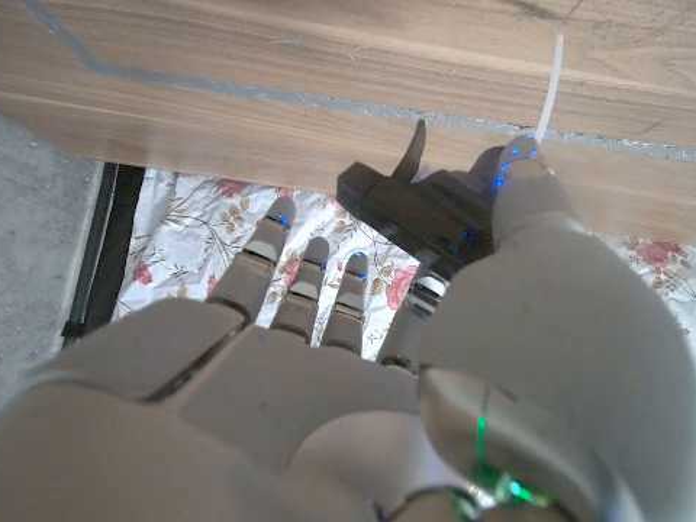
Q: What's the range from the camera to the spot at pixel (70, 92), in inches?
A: 15.5 in.
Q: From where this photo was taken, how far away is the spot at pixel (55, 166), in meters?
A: 0.564 m.
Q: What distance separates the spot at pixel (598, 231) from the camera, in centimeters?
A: 55.1 cm.
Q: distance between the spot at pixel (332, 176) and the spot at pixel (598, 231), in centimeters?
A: 48.7 cm.
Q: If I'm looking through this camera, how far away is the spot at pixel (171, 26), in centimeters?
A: 27.4 cm.
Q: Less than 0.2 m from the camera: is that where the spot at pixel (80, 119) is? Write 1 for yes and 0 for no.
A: 0
